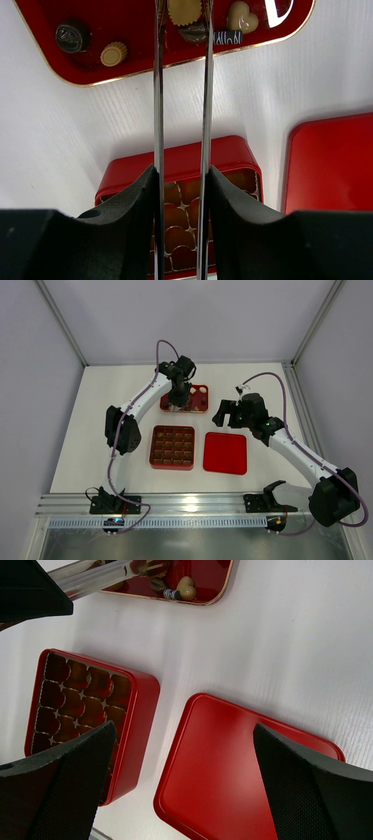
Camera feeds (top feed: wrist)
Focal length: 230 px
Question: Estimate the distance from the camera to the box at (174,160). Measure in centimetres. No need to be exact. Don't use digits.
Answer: Twenty-six centimetres.

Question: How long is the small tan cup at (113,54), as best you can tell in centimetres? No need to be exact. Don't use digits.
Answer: Three centimetres.

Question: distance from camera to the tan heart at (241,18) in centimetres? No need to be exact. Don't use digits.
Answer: Twenty centimetres.

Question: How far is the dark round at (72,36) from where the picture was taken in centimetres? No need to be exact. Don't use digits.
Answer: Twenty centimetres.

